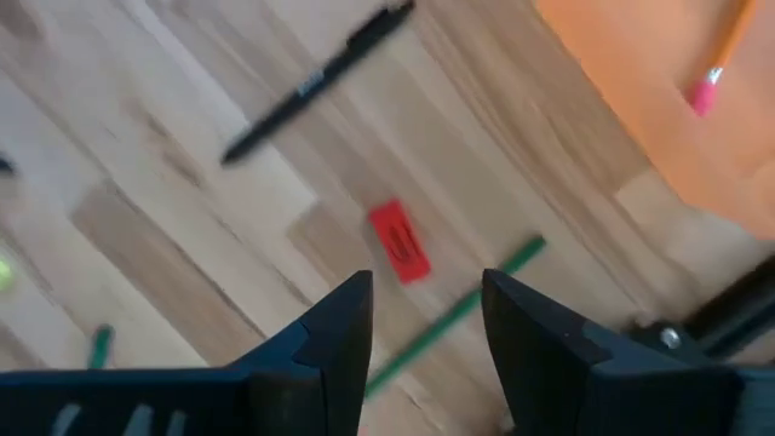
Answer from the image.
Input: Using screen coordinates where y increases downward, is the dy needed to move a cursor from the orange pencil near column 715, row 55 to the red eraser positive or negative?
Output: positive
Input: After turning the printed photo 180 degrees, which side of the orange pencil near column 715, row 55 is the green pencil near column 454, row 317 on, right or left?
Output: right
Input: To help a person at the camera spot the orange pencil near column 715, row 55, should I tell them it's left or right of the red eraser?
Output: right
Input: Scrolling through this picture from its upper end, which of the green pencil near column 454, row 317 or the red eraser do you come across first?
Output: the red eraser
